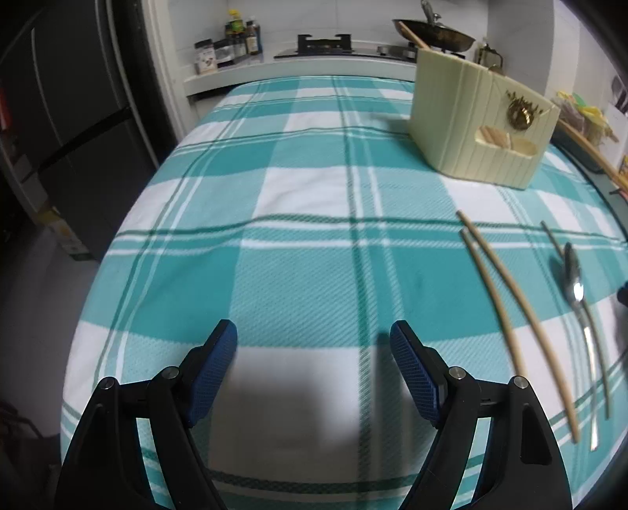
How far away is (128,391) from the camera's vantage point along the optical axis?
0.061 meters

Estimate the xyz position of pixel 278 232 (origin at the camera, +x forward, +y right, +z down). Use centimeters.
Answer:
(17.4, -2.4, -2.0)

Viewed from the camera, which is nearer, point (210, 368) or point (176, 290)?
point (210, 368)

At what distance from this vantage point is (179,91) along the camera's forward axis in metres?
0.463

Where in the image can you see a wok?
(435, 31)

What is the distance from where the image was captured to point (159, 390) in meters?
0.061

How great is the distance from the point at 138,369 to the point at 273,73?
655mm

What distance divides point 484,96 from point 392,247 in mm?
168

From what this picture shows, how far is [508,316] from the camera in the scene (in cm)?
12.3

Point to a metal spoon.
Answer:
(577, 290)

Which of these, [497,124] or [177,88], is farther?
[177,88]

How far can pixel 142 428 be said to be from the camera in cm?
9.1

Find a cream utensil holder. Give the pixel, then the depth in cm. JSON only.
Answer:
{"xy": [478, 121], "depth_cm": 15.7}

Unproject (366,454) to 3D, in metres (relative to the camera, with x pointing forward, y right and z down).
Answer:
(0.088, 0.027, 0.095)

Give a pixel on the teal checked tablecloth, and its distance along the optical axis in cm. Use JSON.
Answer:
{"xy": [298, 243], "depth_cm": 16.8}

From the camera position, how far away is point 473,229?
16.7cm

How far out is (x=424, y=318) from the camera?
13.1 centimetres

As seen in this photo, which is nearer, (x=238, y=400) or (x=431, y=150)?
(x=238, y=400)

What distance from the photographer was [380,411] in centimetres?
10.2

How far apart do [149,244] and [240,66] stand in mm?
608

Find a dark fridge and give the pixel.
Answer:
(59, 117)

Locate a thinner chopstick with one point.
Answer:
(604, 373)

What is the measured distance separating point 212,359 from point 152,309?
0.288 ft
